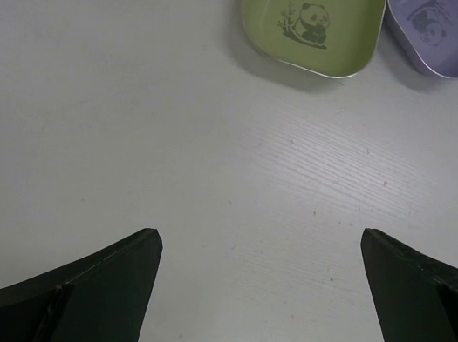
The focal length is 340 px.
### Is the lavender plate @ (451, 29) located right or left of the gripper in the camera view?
right

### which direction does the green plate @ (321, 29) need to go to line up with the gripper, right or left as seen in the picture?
left

